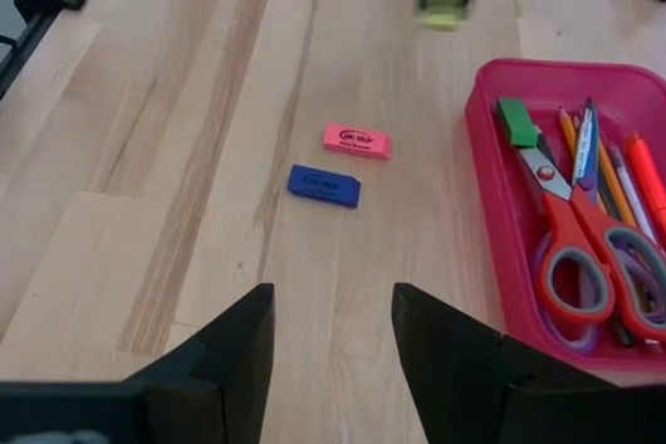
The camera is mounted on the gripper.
Tell me whether the jaws would still fall short of the flat pink eraser once pushed 12cm along their axis. Return a boolean. true
So if I just push forward from here, do I pass within 2cm of the flat pink eraser? Return a boolean. false
